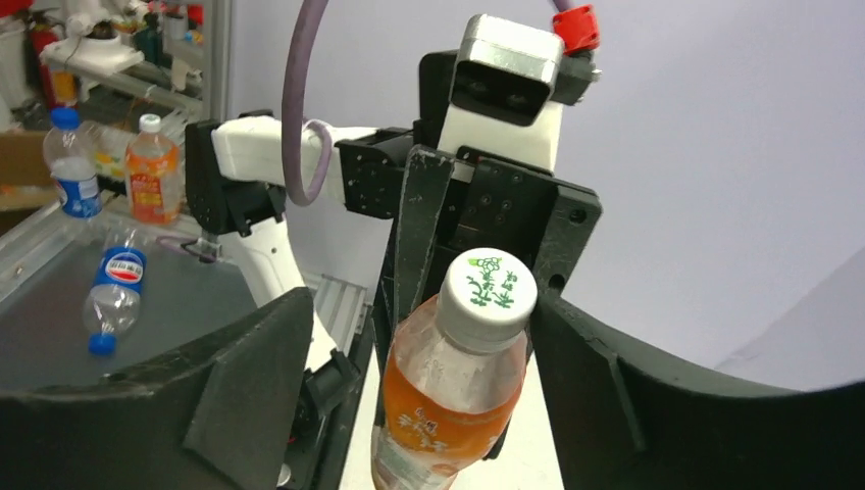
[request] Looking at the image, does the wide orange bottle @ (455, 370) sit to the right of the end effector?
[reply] Yes
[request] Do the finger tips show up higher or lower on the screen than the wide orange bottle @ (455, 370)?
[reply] Higher
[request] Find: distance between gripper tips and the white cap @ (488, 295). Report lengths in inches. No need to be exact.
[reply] Approximately 1in
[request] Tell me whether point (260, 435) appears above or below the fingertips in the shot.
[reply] Below
